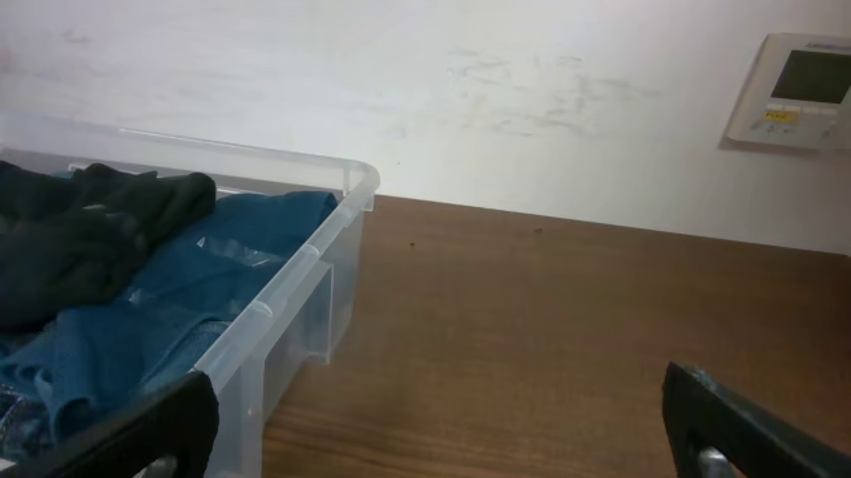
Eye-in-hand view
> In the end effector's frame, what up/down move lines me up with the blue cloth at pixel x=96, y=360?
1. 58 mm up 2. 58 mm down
2
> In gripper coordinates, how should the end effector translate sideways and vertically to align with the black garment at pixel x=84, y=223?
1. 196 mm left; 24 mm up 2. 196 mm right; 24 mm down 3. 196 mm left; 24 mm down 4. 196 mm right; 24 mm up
3
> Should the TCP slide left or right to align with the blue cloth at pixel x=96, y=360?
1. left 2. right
1
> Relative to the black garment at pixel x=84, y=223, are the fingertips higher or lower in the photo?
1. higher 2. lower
2
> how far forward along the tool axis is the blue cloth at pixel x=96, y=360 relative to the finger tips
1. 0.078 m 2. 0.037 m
1
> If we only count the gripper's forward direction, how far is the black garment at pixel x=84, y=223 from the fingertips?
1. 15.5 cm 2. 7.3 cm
1
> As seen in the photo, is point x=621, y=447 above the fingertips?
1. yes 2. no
2
